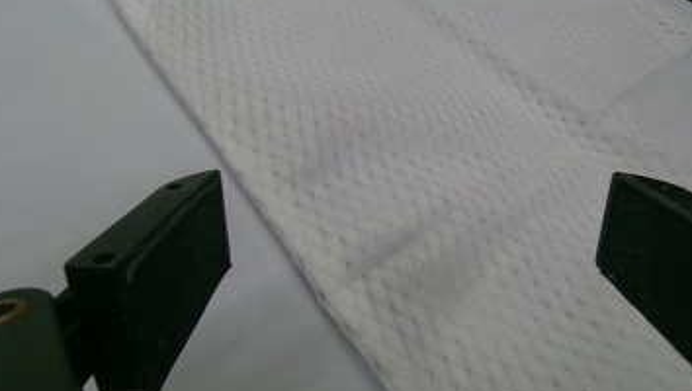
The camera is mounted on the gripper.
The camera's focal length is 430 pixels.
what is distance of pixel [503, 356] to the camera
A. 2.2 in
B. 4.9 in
B. 4.9 in
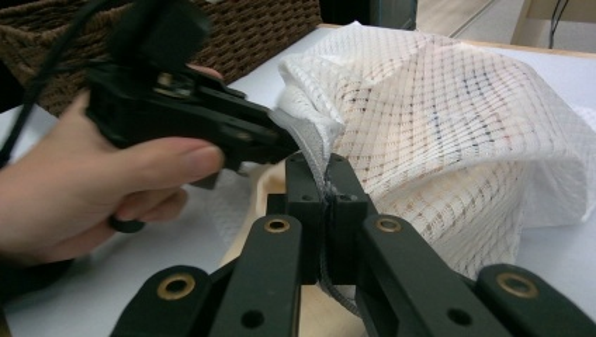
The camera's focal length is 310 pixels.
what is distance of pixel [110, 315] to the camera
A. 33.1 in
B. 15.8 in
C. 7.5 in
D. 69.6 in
C. 7.5 in
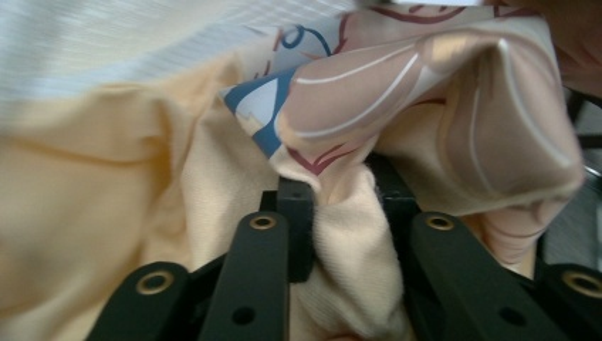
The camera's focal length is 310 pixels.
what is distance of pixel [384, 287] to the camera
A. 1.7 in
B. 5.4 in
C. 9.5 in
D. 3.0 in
D. 3.0 in
